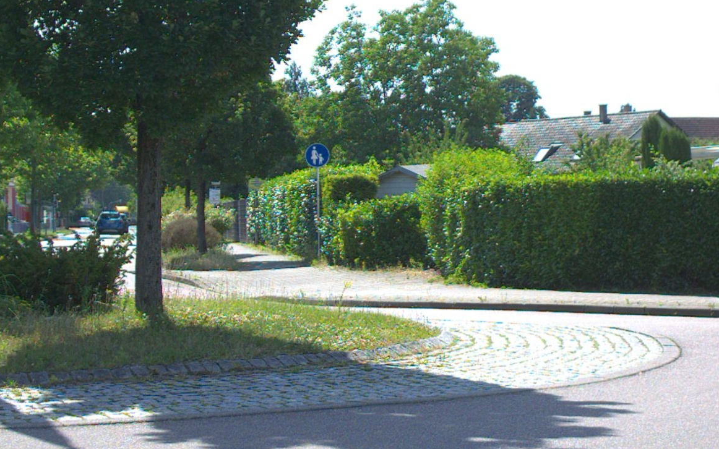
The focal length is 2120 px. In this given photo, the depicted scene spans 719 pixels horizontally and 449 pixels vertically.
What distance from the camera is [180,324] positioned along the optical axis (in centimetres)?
1886

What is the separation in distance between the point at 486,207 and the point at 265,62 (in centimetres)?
2222

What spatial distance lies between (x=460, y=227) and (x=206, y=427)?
30.5 meters

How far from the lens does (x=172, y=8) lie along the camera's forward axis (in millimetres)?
18019

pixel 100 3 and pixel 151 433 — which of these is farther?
pixel 100 3

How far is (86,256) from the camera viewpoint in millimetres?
20710

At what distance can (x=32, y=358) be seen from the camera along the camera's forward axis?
55.3ft

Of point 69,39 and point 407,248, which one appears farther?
point 407,248

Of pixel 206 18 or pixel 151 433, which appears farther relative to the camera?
pixel 206 18

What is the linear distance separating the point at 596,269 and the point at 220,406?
22.6 m

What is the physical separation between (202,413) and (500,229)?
2578cm

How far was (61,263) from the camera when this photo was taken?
20.8 metres

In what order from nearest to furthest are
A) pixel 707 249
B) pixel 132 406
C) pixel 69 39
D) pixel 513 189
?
pixel 132 406 → pixel 69 39 → pixel 707 249 → pixel 513 189

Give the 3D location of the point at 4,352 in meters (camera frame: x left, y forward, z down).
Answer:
(2.87, 17.08, 1.02)

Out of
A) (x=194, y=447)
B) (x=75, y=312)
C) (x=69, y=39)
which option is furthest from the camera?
(x=75, y=312)

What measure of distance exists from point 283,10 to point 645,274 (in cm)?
1883

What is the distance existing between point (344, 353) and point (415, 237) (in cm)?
3032

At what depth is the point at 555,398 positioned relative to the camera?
16.0m

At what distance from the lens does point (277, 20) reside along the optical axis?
60.5ft

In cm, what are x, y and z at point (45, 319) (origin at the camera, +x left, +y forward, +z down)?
(291, 1958, 87)

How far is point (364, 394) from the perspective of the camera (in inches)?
617

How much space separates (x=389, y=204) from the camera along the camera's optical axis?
1915 inches

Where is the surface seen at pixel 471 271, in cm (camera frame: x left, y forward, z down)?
(-226, 4279, 93)
